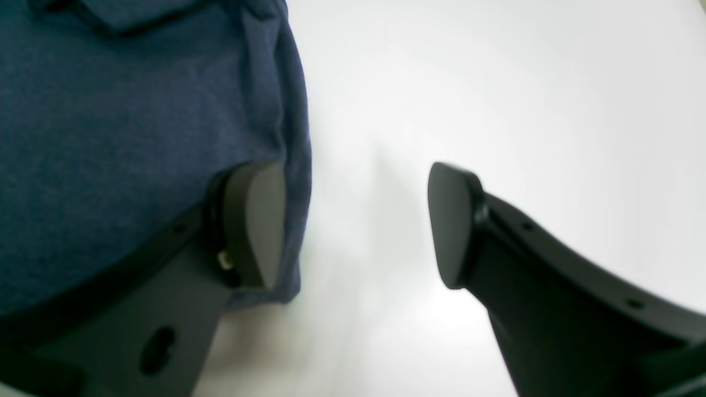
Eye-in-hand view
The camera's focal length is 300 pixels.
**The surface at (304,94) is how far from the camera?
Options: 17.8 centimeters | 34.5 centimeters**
17.8 centimeters

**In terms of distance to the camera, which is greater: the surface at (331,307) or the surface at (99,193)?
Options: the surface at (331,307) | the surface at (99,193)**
the surface at (331,307)

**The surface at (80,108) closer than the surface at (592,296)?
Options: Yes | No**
No

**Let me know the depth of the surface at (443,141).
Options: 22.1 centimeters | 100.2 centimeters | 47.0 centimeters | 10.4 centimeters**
22.1 centimeters

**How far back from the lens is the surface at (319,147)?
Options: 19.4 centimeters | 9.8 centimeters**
19.4 centimeters

